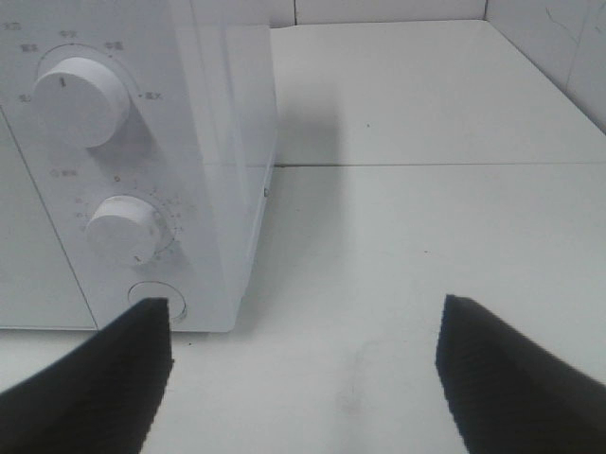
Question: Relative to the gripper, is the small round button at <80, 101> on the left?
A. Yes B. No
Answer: A

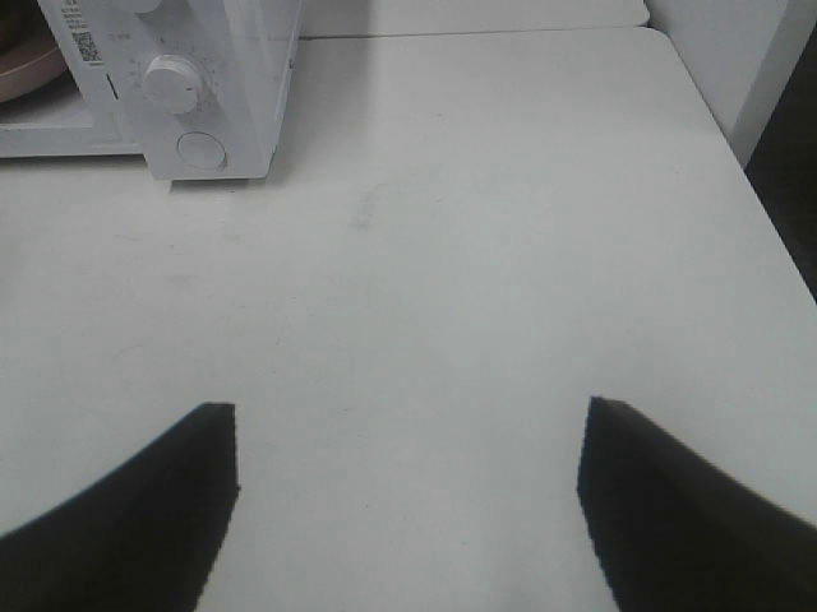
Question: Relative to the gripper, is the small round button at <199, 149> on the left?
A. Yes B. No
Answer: A

